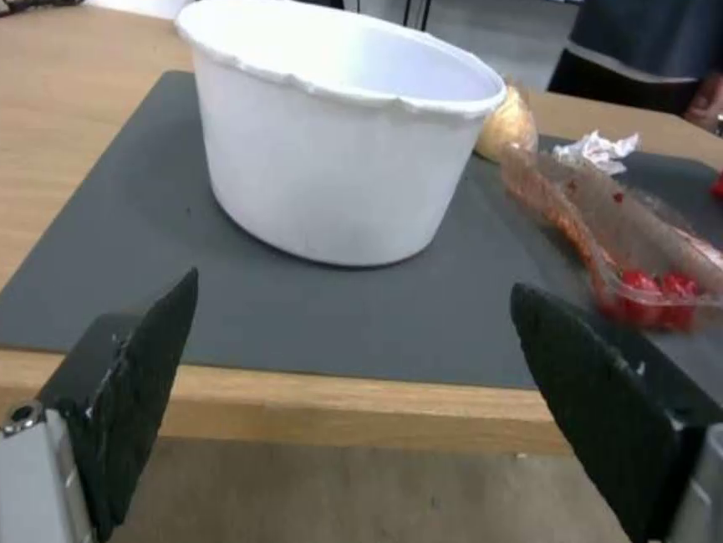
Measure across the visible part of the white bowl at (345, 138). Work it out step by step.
Physical size ≈ 17.5 cm
Edge pixels: (199, 97), (462, 172)
Size in pixels = √((462 - 199)² + (172 - 97)²) = 273 px
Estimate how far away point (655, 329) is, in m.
0.28
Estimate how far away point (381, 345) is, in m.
0.23
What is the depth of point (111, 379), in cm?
8.2
